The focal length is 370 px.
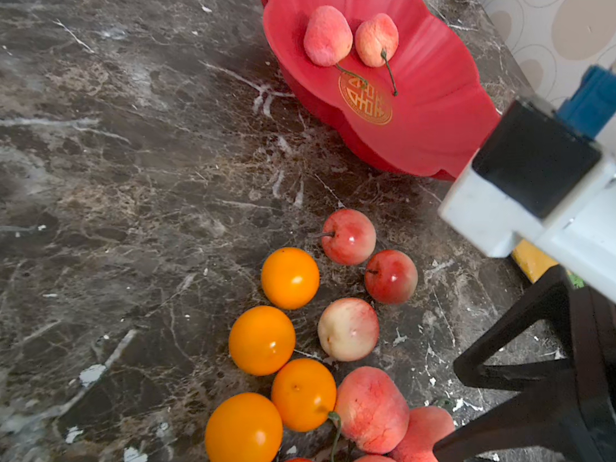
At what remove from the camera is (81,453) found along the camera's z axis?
0.522ft

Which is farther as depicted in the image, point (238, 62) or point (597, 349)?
point (238, 62)

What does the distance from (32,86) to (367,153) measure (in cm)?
19.4

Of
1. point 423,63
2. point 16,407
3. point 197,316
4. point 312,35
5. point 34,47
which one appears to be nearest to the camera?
point 16,407

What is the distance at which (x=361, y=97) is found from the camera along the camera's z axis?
0.361 meters

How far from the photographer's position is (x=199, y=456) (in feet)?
0.569

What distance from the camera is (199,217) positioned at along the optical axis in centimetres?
23.3

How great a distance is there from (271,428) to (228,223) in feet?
0.387

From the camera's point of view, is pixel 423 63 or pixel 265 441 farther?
pixel 423 63

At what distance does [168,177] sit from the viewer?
23.8cm

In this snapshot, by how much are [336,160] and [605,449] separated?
0.815 ft

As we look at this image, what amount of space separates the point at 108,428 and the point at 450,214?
0.164 metres

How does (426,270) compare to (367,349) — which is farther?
(426,270)

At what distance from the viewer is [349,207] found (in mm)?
291

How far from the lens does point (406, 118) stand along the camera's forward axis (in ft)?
1.247

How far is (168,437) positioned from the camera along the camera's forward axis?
0.567 feet

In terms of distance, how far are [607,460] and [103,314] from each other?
20.9 centimetres

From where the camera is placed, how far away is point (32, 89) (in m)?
0.230

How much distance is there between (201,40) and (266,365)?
9.20 inches

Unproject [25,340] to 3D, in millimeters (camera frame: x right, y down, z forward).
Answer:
(-117, 44, 172)

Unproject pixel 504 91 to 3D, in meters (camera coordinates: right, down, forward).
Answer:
(0.292, -0.192, 0.539)

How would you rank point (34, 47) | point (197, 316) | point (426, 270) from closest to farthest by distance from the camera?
point (197, 316), point (34, 47), point (426, 270)

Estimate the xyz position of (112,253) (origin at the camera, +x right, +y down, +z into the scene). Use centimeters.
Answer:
(-9.6, 1.2, 20.4)
